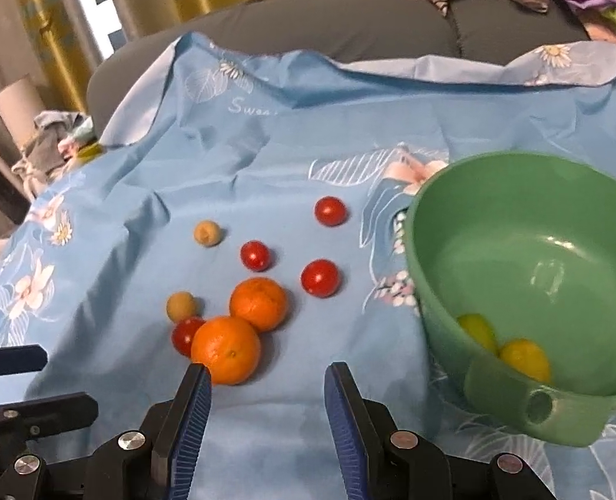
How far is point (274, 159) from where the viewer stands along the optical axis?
0.434m

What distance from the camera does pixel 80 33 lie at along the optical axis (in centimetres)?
82.1

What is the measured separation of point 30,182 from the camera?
2.149 ft

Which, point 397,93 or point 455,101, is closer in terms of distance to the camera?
point 455,101

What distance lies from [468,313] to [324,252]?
0.465 ft

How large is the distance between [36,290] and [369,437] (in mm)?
443

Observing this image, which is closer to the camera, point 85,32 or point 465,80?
point 465,80

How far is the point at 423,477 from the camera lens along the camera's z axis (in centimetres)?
6.2

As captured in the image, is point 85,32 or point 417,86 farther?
point 85,32

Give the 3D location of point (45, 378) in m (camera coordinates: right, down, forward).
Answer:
(-0.207, 0.099, 0.218)

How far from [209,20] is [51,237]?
504 mm

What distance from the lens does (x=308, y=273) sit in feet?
0.887

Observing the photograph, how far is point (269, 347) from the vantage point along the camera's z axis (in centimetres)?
24.9

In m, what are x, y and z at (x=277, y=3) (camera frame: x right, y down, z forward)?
(-0.045, -0.479, 0.582)

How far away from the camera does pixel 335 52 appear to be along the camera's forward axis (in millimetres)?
556

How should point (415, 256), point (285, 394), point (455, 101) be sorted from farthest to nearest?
1. point (455, 101)
2. point (285, 394)
3. point (415, 256)

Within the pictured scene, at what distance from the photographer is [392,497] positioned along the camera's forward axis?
0.061m

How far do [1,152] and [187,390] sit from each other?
1.705 metres

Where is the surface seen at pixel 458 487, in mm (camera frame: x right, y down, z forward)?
(35, 51, 62)

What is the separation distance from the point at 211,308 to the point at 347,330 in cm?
11.5

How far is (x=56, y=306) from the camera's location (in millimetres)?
324

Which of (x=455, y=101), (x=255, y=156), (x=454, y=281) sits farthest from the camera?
(x=455, y=101)

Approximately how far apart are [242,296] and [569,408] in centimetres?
20.8
